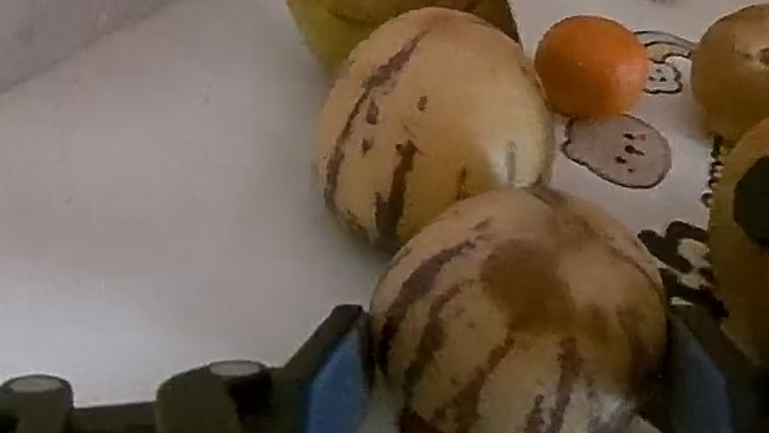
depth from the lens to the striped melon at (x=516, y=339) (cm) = 13.2
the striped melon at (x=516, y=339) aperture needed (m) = 0.045
